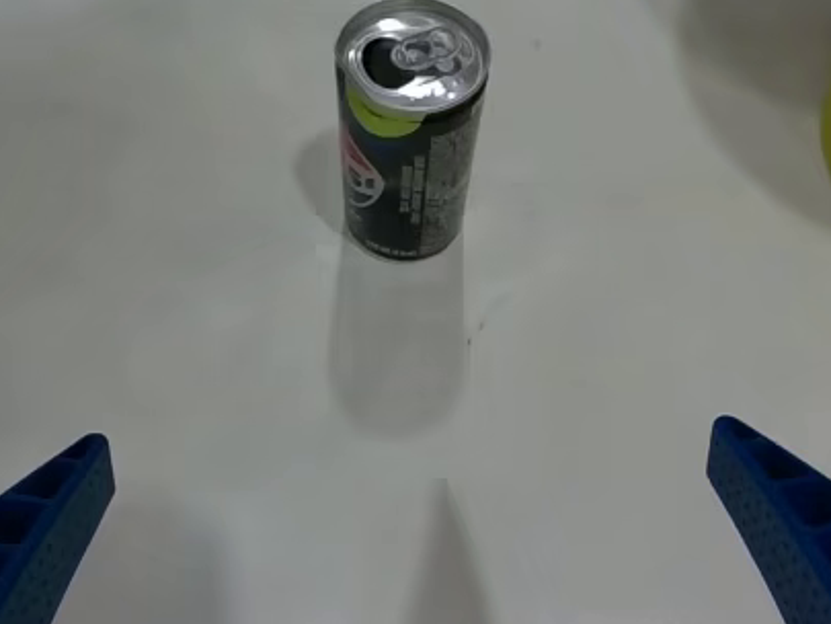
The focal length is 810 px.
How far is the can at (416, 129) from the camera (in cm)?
28.2
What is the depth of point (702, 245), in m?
0.35
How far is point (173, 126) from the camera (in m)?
0.37
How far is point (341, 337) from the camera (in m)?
0.32
